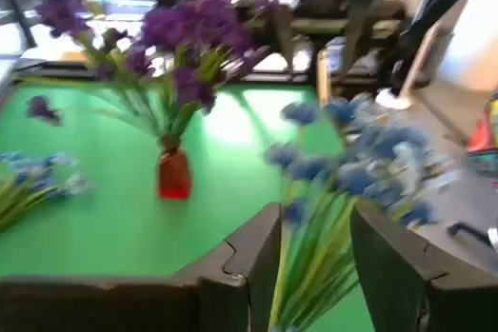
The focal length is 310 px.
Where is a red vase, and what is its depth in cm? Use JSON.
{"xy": [174, 170], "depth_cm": 49.0}
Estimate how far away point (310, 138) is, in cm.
73.1
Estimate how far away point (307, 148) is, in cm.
69.6
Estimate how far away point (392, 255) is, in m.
0.073
